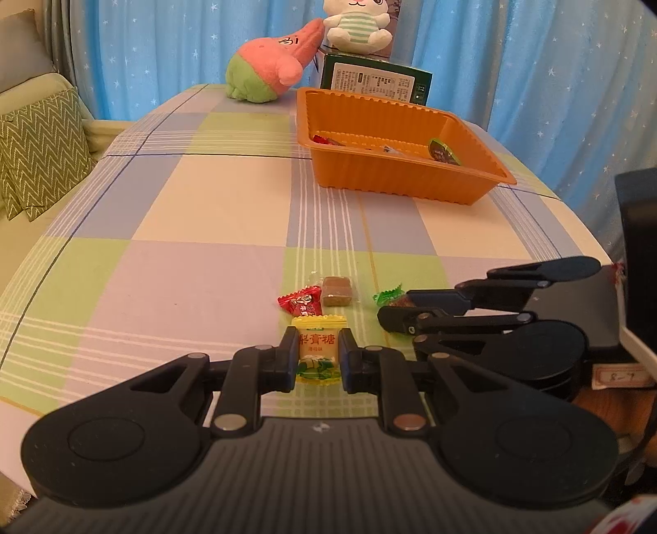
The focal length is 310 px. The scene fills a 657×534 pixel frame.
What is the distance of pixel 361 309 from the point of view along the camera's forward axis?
0.230 m

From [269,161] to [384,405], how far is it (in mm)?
359

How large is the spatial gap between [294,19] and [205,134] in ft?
1.967

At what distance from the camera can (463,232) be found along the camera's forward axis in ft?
1.068

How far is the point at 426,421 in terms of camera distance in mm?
59

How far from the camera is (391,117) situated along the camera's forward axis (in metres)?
0.445

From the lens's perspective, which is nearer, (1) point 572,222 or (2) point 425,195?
(2) point 425,195

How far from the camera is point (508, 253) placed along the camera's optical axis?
0.312 meters

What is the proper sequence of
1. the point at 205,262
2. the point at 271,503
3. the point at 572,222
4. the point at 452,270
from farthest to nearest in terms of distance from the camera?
the point at 572,222 → the point at 452,270 → the point at 205,262 → the point at 271,503

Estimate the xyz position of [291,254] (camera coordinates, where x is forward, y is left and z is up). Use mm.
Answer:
(262, 24, 4)

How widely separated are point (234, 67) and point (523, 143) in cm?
87.0

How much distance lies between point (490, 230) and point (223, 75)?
2.969 feet

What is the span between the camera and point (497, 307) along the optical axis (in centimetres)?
17.3

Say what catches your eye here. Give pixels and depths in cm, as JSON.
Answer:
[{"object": "white plush", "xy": [357, 22], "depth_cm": 42.6}, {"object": "green candy", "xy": [388, 296], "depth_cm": 22.5}, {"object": "yellow wrapped candy", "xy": [317, 347], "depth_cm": 13.8}, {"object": "green box", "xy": [376, 82], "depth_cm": 48.0}, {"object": "orange tray", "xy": [393, 180], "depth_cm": 33.2}]

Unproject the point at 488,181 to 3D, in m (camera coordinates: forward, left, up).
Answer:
(0.323, -0.204, 0.095)

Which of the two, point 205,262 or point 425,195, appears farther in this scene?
point 425,195

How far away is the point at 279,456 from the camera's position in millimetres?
49

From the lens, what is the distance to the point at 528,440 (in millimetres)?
45
